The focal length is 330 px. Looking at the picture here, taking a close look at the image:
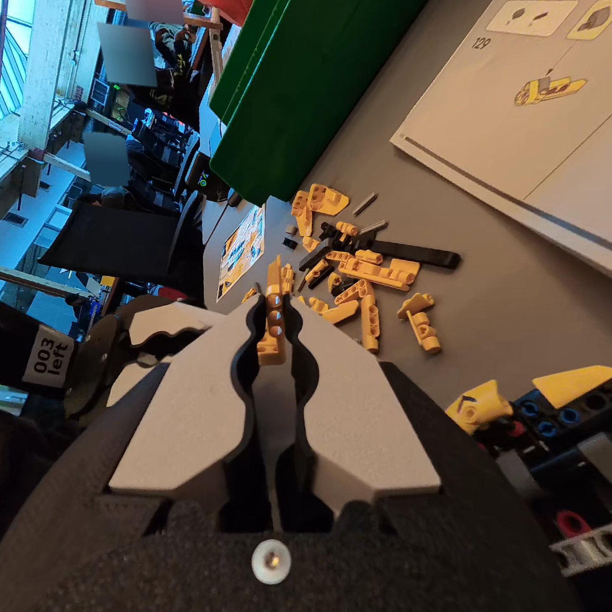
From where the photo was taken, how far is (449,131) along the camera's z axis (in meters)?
0.236

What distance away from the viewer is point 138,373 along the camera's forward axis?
0.594 ft

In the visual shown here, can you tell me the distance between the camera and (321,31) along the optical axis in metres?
0.304

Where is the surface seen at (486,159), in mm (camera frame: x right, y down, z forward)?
(99, -80, 205)

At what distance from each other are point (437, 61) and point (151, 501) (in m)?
0.335

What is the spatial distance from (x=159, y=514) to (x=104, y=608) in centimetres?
1.6

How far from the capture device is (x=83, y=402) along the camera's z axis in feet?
0.636

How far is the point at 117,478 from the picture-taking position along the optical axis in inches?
2.32

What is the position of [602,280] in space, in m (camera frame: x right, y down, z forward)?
(0.116, -0.008, 0.145)

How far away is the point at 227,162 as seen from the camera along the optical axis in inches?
13.93

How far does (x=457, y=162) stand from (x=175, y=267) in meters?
0.831

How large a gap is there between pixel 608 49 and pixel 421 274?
0.123 metres

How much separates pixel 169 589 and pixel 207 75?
3.087m

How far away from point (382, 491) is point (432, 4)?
0.386 m

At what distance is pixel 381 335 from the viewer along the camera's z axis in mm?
223

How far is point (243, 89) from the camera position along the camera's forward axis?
48.9cm

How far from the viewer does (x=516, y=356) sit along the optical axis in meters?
0.157

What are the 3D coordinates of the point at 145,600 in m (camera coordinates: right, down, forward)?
(-0.022, 0.041, 0.040)
